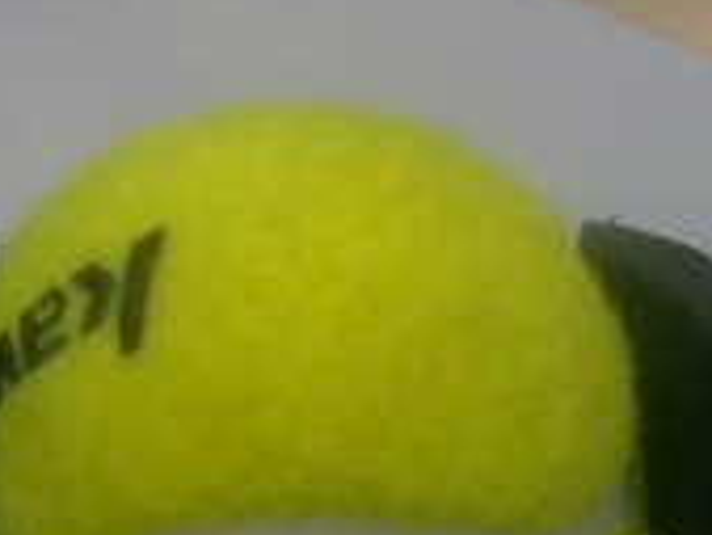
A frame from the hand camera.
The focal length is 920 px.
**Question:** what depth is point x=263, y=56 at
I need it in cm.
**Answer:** 25.6 centimeters

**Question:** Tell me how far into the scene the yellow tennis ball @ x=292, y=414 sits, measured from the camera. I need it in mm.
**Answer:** 52 millimeters

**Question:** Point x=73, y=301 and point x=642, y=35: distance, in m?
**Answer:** 0.254 meters

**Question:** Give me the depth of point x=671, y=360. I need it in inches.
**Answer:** 3.4 inches

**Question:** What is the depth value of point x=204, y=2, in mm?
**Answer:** 270 millimeters

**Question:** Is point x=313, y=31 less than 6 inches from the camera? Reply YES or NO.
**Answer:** NO

